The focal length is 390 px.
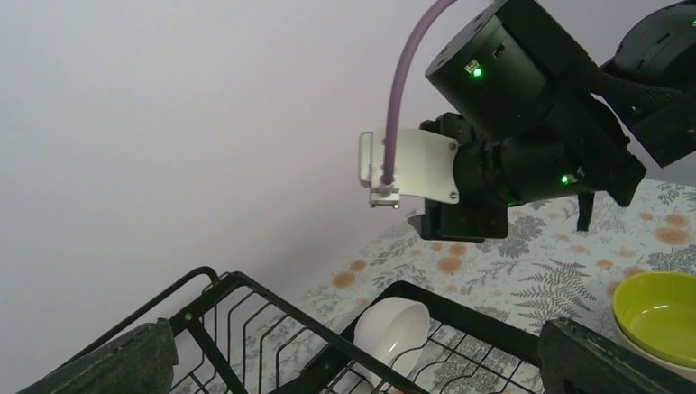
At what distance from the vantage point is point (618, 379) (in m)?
0.066

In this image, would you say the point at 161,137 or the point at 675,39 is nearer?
the point at 675,39

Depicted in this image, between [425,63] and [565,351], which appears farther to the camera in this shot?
[425,63]

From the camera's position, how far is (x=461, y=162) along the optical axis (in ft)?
0.975

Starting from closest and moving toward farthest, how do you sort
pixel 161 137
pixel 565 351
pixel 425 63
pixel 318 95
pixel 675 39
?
pixel 565 351, pixel 675 39, pixel 161 137, pixel 318 95, pixel 425 63

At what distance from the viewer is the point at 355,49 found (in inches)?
23.78

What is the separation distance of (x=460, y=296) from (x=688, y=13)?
1.489 ft

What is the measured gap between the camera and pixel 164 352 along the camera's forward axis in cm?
9.2

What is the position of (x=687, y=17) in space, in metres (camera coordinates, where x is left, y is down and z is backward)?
(-0.168, -0.089, -0.193)

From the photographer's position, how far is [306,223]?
63.2 centimetres

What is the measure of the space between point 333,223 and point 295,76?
25.1cm

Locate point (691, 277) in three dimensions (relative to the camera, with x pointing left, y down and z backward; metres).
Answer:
(-0.372, 0.087, -0.419)

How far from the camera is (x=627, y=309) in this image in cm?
43.5

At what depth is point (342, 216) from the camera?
678mm

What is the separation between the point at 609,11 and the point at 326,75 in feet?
1.674

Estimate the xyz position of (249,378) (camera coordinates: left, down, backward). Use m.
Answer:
(0.140, 0.257, -0.547)

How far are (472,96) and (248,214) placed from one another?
403 mm

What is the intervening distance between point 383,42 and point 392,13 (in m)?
0.048

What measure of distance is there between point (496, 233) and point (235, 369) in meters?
0.440

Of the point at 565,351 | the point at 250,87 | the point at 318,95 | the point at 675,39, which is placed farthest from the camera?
the point at 318,95

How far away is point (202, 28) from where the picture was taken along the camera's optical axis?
454 millimetres

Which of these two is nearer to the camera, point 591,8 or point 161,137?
point 161,137

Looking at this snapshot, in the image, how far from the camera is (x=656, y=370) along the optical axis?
0.063 metres
